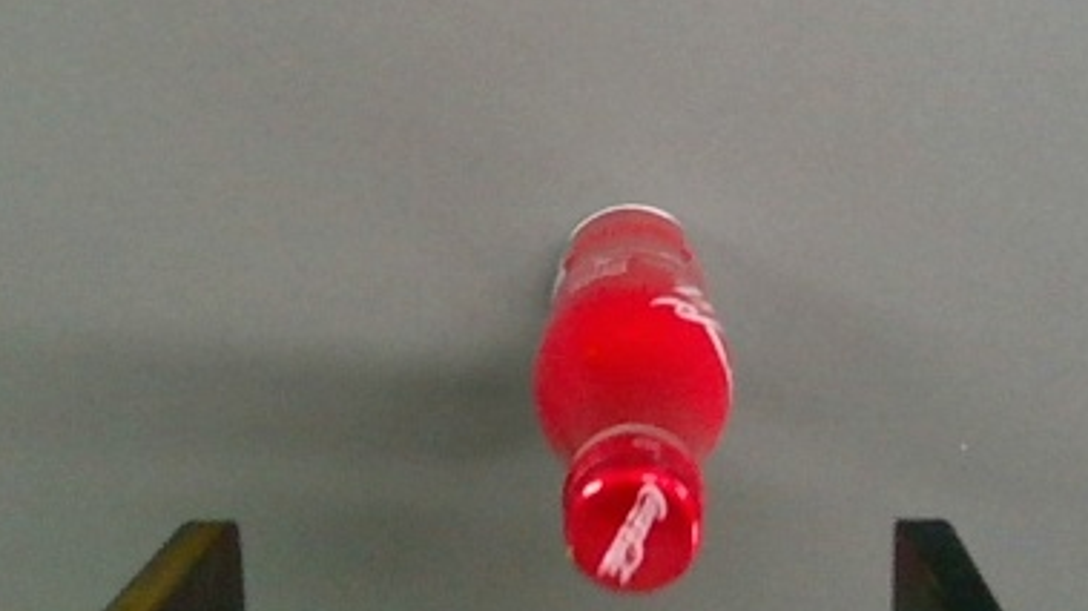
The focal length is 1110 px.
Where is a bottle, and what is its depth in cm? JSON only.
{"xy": [632, 374], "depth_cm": 24.7}
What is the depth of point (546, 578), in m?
0.41
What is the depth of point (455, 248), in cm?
38.7
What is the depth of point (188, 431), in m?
0.40
